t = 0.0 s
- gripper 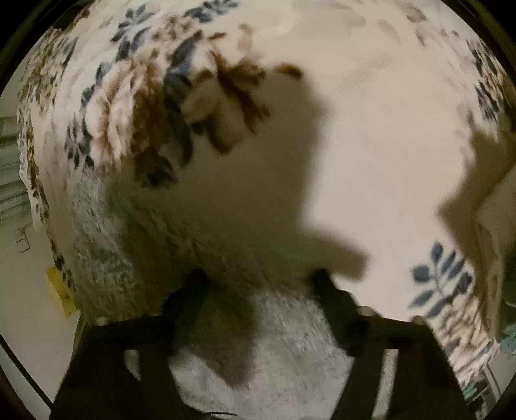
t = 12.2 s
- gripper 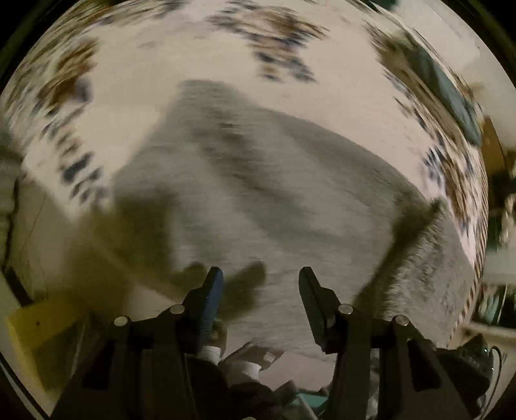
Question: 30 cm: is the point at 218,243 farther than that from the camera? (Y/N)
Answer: N.

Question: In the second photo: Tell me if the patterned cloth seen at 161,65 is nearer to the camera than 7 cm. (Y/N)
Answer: N.

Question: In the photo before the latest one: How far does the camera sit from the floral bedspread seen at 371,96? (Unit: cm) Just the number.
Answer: 9.5

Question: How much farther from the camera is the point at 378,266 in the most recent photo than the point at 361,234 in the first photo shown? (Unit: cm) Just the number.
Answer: 8.1

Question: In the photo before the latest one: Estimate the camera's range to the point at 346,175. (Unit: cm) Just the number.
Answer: 11.0

